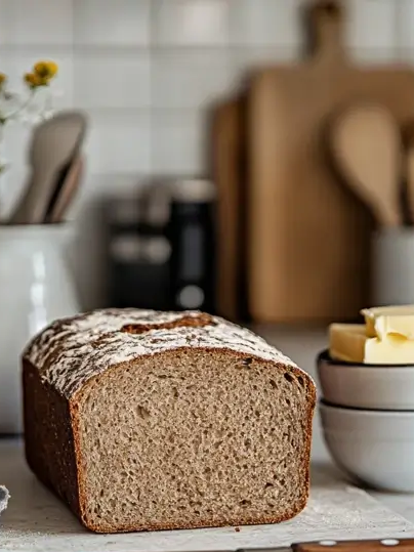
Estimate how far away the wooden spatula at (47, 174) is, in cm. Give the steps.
Opposite edges: (70, 110), (36, 224)
Physical size parallel to the image plane ≈ 8.1 cm
Size in pixels = sqrt((70 - 36)^2 + (224 - 110)^2) = 119 px
Focal length ≈ 1810 px
Depth = focal length * physical size / size in pixels = 1810 * 8.1 / 119 = 123.2 cm
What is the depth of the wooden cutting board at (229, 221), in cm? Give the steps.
Opposite edges: (228, 97), (226, 317)
Physical size parallel to the image plane ≈ 21.6 cm
Size in pixels = sqrt((228 - 226)^2 + (317 - 97)^2) = 220 px
Depth = focal length * physical size / size in pixels = 1810 * 21.6 / 220 = 177.7 cm
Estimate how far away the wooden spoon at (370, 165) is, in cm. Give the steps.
Opposite edges: (378, 104), (381, 226)
Physical size parallel to the image plane ≈ 11.3 cm
Size in pixels = sqrt((381 - 378)^2 + (226 - 104)^2) = 122 px
Depth = focal length * physical size / size in pixels = 1810 * 11.3 / 122 = 167.6 cm
